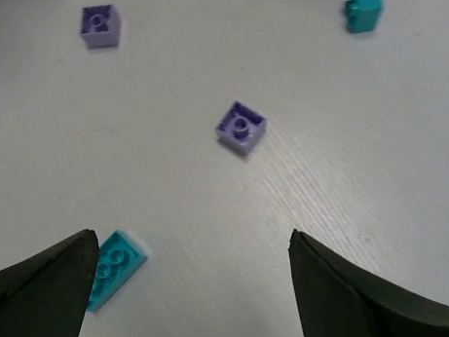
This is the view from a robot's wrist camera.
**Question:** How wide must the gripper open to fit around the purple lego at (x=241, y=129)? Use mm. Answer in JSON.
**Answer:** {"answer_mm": 35}

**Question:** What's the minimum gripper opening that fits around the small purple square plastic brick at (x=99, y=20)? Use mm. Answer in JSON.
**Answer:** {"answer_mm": 37}

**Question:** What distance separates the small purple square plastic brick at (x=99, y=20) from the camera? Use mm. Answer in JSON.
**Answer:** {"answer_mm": 372}

